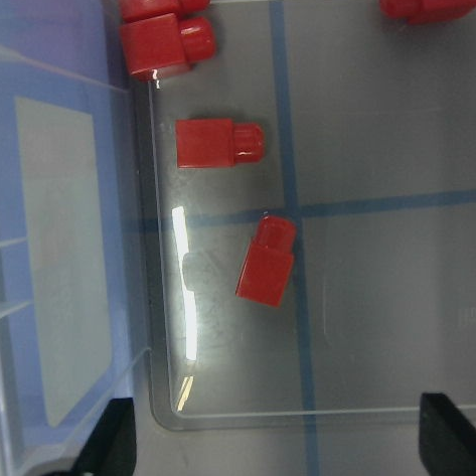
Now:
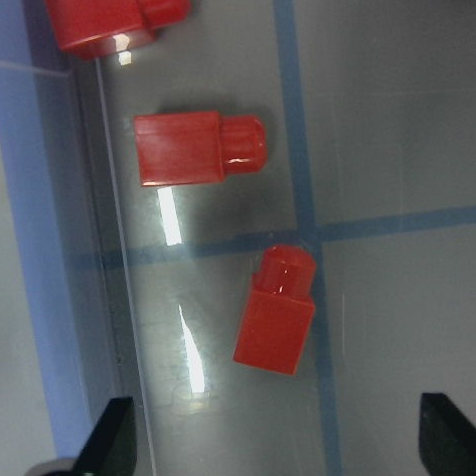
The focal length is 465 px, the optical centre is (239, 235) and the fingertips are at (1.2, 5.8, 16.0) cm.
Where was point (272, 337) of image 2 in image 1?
[264, 278]
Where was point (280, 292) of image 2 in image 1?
[270, 246]
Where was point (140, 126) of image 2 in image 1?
[178, 126]
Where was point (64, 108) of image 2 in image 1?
[124, 115]
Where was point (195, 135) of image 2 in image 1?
[216, 134]
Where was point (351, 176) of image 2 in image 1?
[324, 170]
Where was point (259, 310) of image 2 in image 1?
[255, 258]
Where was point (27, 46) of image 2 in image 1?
[106, 71]
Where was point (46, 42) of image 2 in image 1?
[118, 70]
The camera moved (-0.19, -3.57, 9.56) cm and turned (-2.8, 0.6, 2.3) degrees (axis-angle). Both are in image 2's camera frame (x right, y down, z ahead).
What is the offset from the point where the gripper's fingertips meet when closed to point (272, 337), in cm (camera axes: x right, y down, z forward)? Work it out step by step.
Match in image 1: (264, 278)
Lens distortion: small
Corrected for the turn = (264, 278) rotated by (2.8, -0.6, -2.3) degrees = (260, 254)
Parallax in y = 254 - 337 = -83 px
Pixels from centre = 254 - 235 = 19 px
Depth = (focal length * move down - pixels from centre * move ahead) / parallax = (465 * (-3.57) - 19 * 9.56) / (-83) = (-1660.05 - 181.64) / (-83) = -1841.69 / (-83) = 22.2 cm
Right of the camera = (x - centre x) * depth / focal length = (272 - 239) * 22.2 / 465 = 1.6 cm
Down from the camera = (y - centre y) * depth / focal length = (337 - 235) * 22.2 / 465 = 4.9 cm
From the fingertips = (right, down, depth) - fingertips = (1.6, 4.9, 22.2) - (1.2, 5.8, 16.0) = (0.4, -0.9, 6.2) cm
Between the fingers? no
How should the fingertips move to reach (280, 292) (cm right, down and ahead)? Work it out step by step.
Match in image 1: (270, 246)
Lens distortion: small
Corrected for the turn = (270, 246) rotated by (2.8, -0.6, -2.3) degrees = (265, 222)
Parallax in y = 222 - 292 = -70 px
Pixels from centre = 222 - 235 = -13 px
Depth = (focal length * move down - pixels from centre * move ahead) / parallax = (465 * (-3.57) - (-13) * 9.56) / (-70) = (-1660.05 - (-124.28)) / (-70) = -1535.77 / (-70) = 21.9 cm
Right of the camera = (x - centre x) * depth / focal length = (280 - 239) * 21.9 / 465 = 1.9 cm
Down from the camera = (y - centre y) * depth / focal length = (292 - 235) * 21.9 / 465 = 2.7 cm
From the fingertips = (right, down, depth) - fingertips = (1.9, 2.7, 21.9) - (1.2, 5.8, 16.0) = (0.7, -3.1, 5.9) cm
Between the fingers? no
